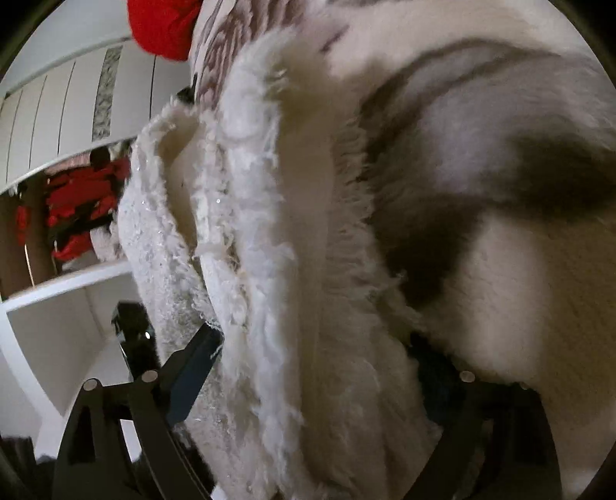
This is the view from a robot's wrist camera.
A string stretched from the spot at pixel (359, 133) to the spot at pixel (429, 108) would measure 32 mm.
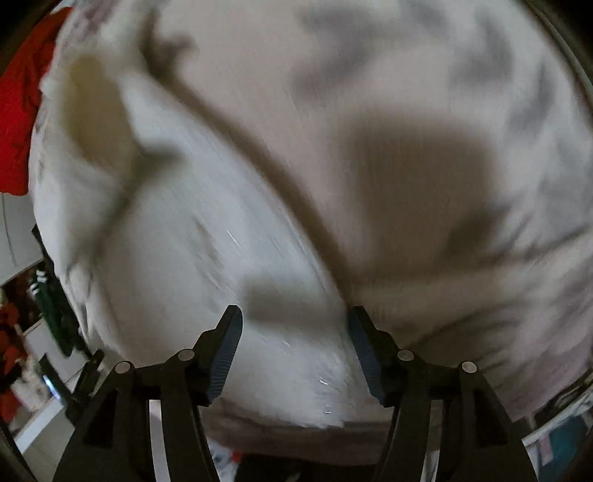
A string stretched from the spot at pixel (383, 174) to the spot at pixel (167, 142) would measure 111 mm.
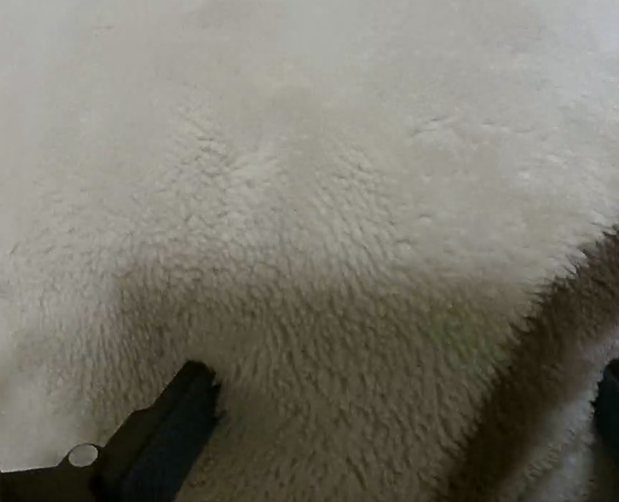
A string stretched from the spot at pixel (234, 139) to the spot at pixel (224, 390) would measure 64 mm.
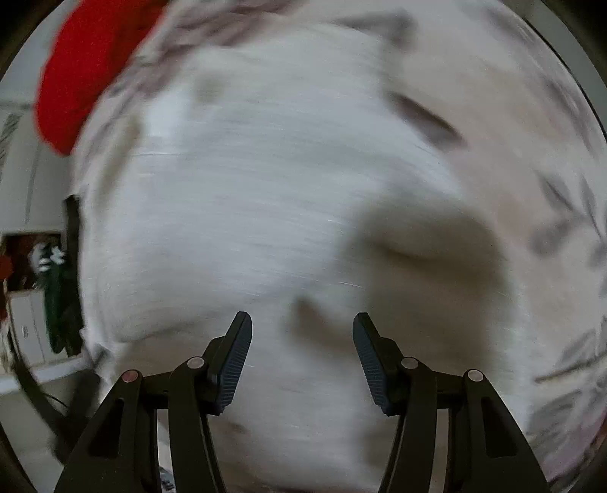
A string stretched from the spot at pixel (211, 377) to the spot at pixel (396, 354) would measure 68 mm.
